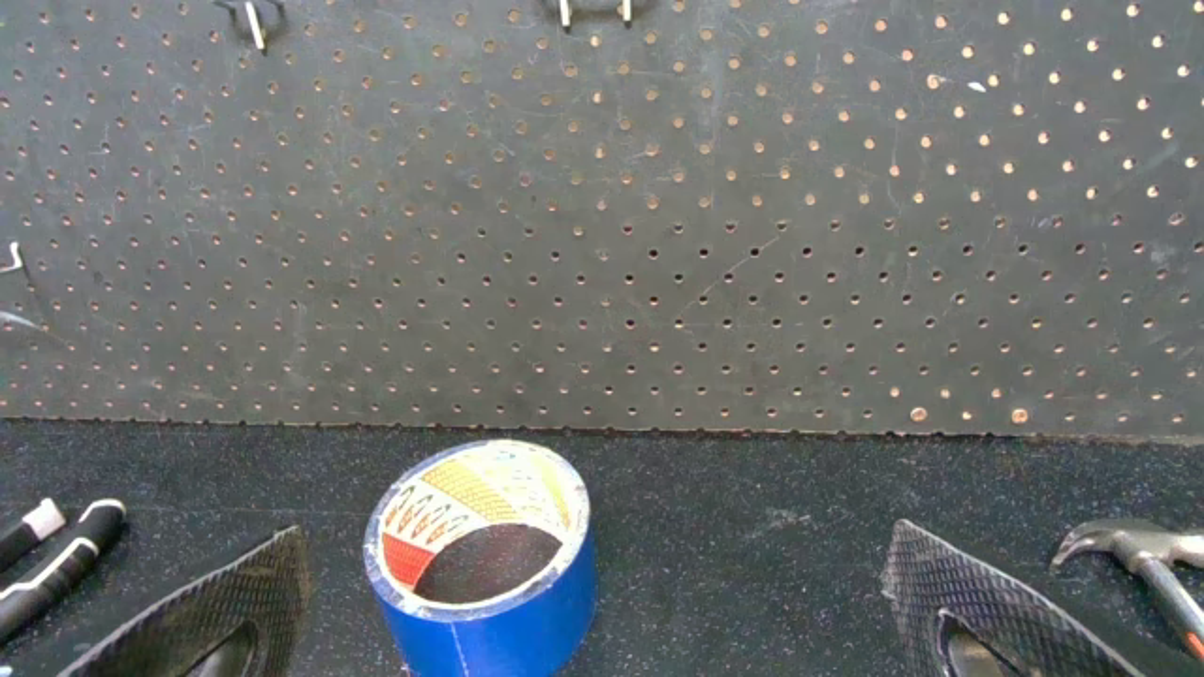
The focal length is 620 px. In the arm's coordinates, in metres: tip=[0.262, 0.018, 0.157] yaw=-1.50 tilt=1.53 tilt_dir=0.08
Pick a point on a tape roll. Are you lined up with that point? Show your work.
Tape roll: pixel (493, 630)
Going straight down, the gripper lands: below the picture
Error right in the picture ~ -0.044 m
Error up in the picture ~ 0.059 m
Picture right, in the arm's axes = (cos(yaw), sin(yaw)) = (cos(-1.50), sin(-1.50)) = (0.071, -0.997)
Picture up, in the arm's axes = (-sin(yaw), cos(yaw)) = (0.997, 0.071)
Move = error right * picture right + error up * picture up = -0.044 * (0.071, -0.997) + 0.059 * (0.997, 0.071) = (0.056, 0.048) m
Target = tip + move = (0.262, 0.018) + (0.056, 0.048) = (0.318, 0.066) m
Length of the move = sqrt(0.056**2 + 0.048**2) = 0.074 m
Lined up (within 0.02 m)? 0.074 >= 0.02, so no
